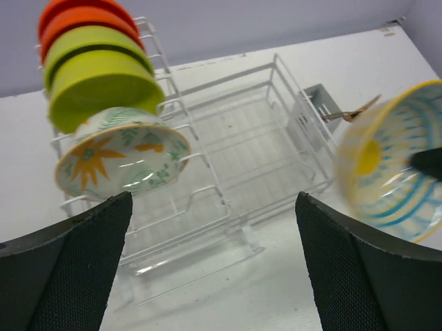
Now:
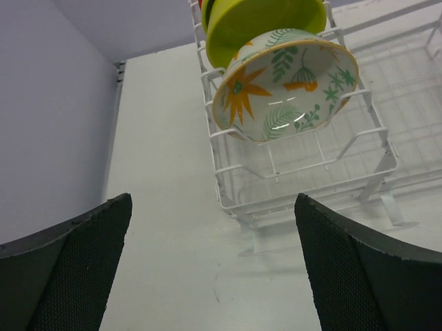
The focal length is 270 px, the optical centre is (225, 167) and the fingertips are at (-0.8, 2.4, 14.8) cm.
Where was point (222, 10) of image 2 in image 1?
[65, 84]
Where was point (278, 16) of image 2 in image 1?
[125, 88]
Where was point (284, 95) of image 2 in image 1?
[138, 156]
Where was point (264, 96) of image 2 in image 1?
[118, 158]
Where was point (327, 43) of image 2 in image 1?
[158, 126]
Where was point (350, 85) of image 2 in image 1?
[186, 150]
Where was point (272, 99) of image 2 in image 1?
[126, 160]
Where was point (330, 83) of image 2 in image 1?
[172, 146]
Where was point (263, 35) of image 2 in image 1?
[100, 114]
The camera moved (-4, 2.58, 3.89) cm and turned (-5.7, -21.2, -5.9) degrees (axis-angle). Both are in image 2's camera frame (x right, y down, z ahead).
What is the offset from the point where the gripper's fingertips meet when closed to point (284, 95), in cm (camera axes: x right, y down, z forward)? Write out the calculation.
In image 1: (138, 156)
Lens distortion: small
With the camera's turn undone = (138, 156) rotated by (5.7, 21.2, 5.9) degrees = (243, 126)
Disparity in x = 243 − 284 = -41 px
Pixels from centre = 243 − 225 = 18 px
Depth = (focal length × move right − pixels from centre × move ahead) / disparity = (270 × (-4) − 18 × 3.89) / (-41) = (-1080 − 70.02) / (-41) = -1150.02 / (-41) = 28.0 cm
Right of the camera = (x − centre x) × depth / focal length = (284 − 225) × 28.0 / 270 = 6.1 cm
Down from the camera = (y − centre y) × depth / focal length = (95 − 167) × 28.0 / 270 = -7.5 cm
From the fingertips = (right, down, depth) − fingertips = (6.1, -7.5, 28.0) − (-0.8, 2.4, 14.8) = (6.9, -9.9, 13.2) cm
Would closing now pinch that exact spot? no
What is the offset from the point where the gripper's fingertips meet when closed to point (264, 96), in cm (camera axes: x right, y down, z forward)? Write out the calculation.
In image 1: (118, 158)
Lens distortion: small
With the camera's turn undone = (118, 158) rotated by (5.7, 21.2, 5.9) degrees = (225, 127)
Disparity in x = 225 − 264 = -39 px
Pixels from centre = 225 − 225 = 0 px
Depth = (focal length × move right − pixels from centre × move ahead) / disparity = (270 × (-4) − 0 × 3.89) / (-39) = (-1080 − 0) / (-39) = -1080 / (-39) = 27.7 cm
Right of the camera = (x − centre x) × depth / focal length = (264 − 225) × 27.7 / 270 = 4.0 cm
Down from the camera = (y − centre y) × depth / focal length = (96 − 167) × 27.7 / 270 = -7.3 cm
From the fingertips = (right, down, depth) − fingertips = (4.0, -7.3, 27.7) − (-0.8, 2.4, 14.8) = (4.8, -9.7, 12.9) cm
Would closing now pinch that exact spot? no
